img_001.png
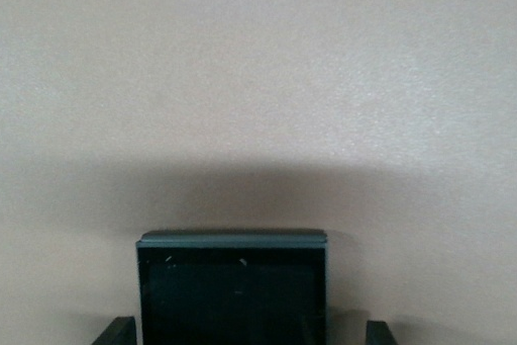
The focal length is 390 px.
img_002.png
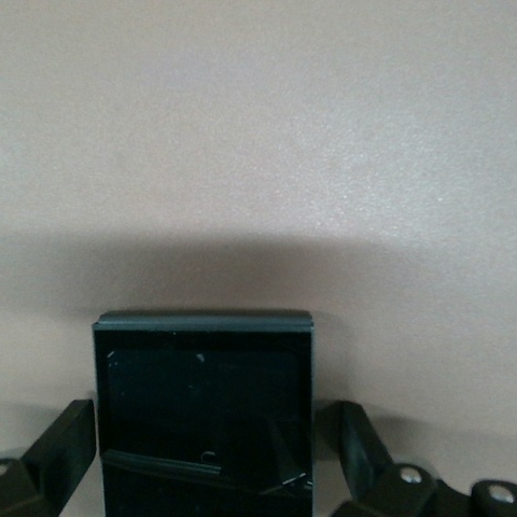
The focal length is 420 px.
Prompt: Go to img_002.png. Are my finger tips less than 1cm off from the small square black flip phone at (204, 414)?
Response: No.

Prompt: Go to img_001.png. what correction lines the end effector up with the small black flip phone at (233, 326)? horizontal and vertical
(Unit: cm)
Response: Left: 0.7cm, then up: 1.1cm.

